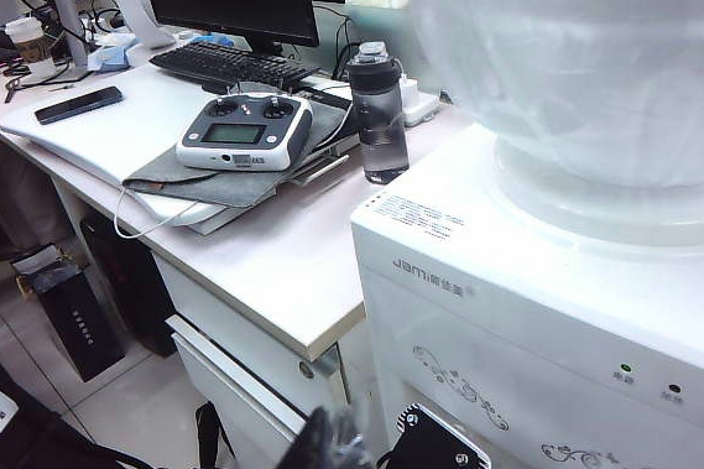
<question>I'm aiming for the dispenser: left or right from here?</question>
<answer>right</answer>
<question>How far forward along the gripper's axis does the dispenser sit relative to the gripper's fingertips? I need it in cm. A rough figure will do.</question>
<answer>20</answer>
